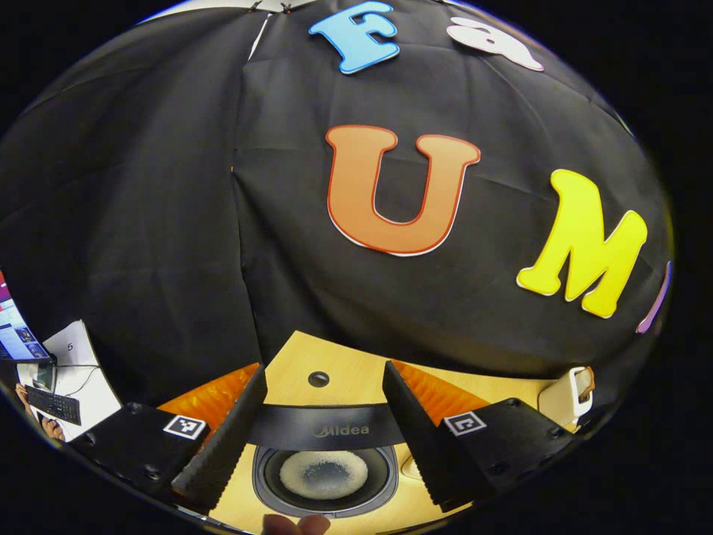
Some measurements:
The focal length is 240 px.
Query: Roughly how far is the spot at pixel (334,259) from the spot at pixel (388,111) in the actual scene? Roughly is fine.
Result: 40 centimeters
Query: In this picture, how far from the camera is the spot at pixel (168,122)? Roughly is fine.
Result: 34 centimeters
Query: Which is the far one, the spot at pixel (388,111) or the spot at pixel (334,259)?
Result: the spot at pixel (334,259)
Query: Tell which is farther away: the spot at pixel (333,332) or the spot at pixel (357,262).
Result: the spot at pixel (333,332)
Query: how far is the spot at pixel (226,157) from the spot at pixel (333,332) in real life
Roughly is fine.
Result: 65 centimeters
